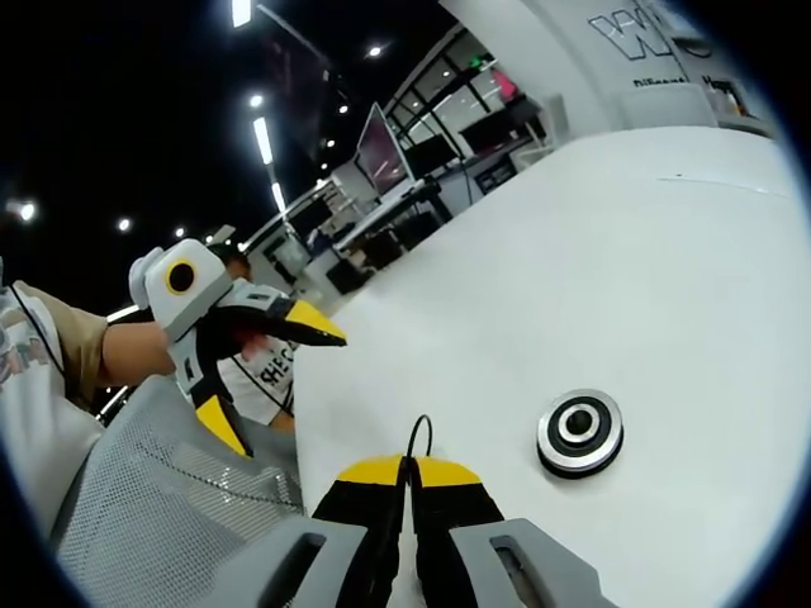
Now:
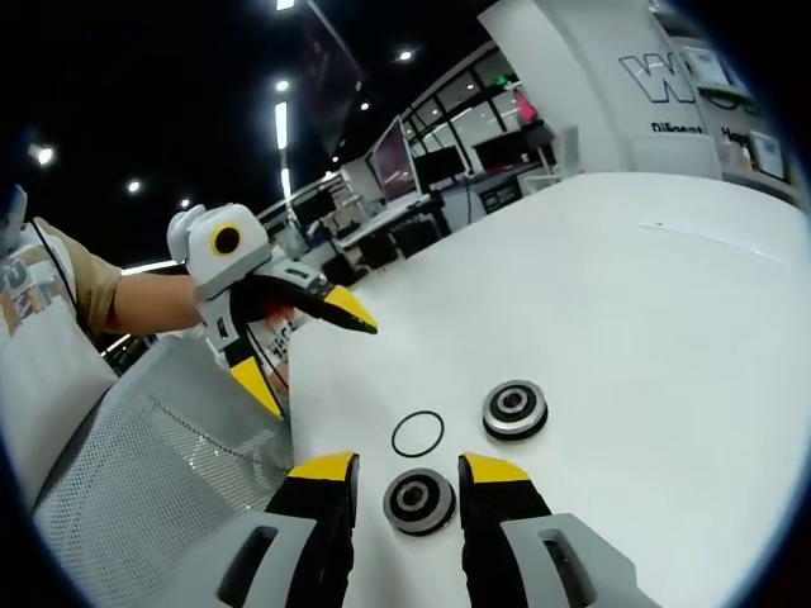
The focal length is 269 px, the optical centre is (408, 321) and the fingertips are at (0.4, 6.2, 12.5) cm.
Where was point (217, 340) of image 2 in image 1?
[185, 382]
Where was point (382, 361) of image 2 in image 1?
[384, 368]
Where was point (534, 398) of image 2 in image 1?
[608, 416]
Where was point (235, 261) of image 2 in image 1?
[194, 297]
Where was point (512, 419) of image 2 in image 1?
[579, 449]
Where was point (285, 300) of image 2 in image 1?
[256, 327]
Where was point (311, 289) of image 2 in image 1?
[271, 310]
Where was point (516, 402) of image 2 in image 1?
[585, 424]
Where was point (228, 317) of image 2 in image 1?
[194, 356]
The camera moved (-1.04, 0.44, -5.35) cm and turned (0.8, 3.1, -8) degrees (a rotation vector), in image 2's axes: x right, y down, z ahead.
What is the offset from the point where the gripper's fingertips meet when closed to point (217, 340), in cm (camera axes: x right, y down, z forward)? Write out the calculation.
In image 1: (185, 382)
Lens distortion: too large to triangulate
Estimated depth: about 17.4 cm
Right of the camera: about -15.1 cm
Down from the camera: about 1.4 cm
Offset = (right, down, depth) - fingertips = (-15.1, 1.4, 17.4) - (0.4, 6.2, 12.5) = (-15.5, -4.8, 4.9) cm
Between the fingers? no
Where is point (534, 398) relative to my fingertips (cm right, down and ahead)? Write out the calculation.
In image 1: (608, 416)
Lens distortion: too large to triangulate
Estimated depth: about 15.5 cm
Right of the camera: about 8.1 cm
Down from the camera: about 4.9 cm
Offset = (right, down, depth) - fingertips = (8.1, 4.9, 15.5) - (0.4, 6.2, 12.5) = (7.7, -1.3, 3.0) cm
Between the fingers? no
